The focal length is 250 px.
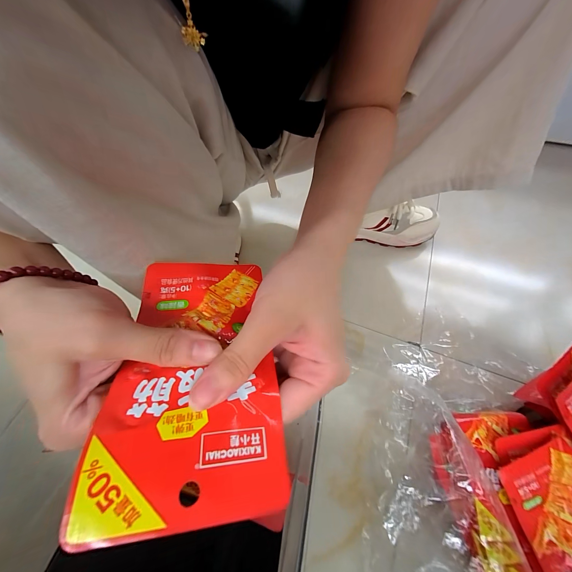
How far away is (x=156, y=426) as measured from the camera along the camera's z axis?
0.112 m

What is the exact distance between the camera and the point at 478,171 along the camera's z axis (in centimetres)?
32.1

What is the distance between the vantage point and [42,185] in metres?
0.112

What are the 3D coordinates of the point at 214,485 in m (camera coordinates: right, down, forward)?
(-0.030, 0.084, 0.103)

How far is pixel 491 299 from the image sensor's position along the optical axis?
42.47 inches

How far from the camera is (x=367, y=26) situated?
0.588ft

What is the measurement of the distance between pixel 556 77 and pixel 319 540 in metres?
0.537

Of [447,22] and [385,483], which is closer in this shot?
[447,22]

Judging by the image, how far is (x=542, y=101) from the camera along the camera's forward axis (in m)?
0.261

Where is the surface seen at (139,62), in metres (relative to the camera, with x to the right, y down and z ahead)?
(-0.070, -0.107, 0.119)

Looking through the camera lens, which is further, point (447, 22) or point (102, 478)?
point (447, 22)

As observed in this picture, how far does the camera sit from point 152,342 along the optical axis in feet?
0.409

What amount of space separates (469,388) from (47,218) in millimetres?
464

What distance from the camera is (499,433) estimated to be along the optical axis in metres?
0.259

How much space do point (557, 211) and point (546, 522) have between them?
66.9 centimetres

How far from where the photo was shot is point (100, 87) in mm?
109

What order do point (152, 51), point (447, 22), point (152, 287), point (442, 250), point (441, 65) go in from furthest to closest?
1. point (442, 250)
2. point (441, 65)
3. point (447, 22)
4. point (152, 287)
5. point (152, 51)

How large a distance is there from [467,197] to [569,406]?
51.8 cm

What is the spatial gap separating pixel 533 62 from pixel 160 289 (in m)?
0.416

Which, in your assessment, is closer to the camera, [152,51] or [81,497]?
[81,497]

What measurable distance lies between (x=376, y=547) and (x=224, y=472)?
0.716 feet

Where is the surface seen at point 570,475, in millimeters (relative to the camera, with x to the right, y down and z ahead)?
(265, 176, 230)

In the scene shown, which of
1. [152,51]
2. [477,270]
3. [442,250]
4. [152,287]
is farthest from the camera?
[477,270]
